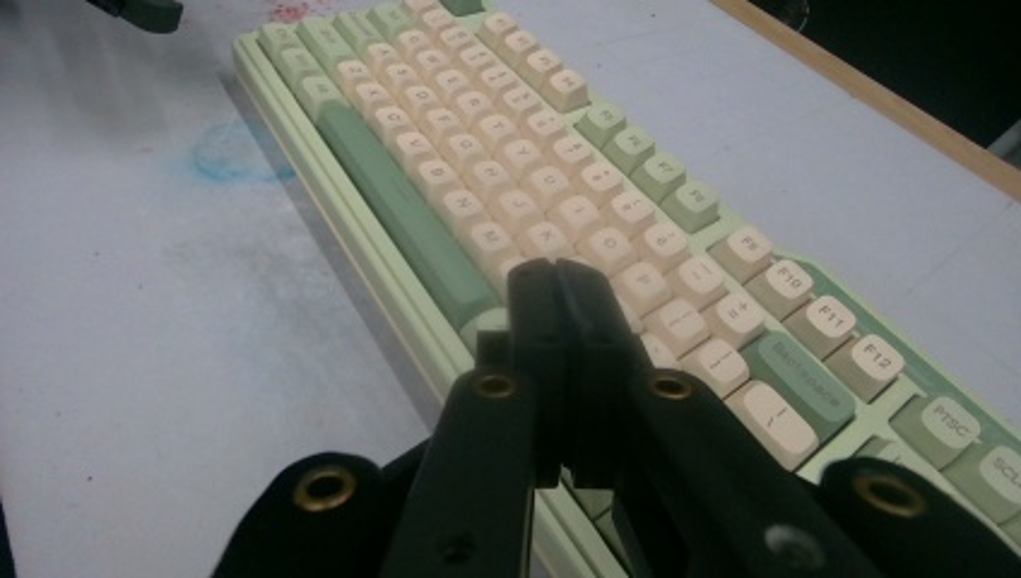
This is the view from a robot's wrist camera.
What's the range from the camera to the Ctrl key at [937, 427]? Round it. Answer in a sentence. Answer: That's 16cm.
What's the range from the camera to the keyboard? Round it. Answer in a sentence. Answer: That's 21cm.
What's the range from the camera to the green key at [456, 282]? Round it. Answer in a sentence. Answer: That's 18cm.
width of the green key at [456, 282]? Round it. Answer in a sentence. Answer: That'd be about 2cm.
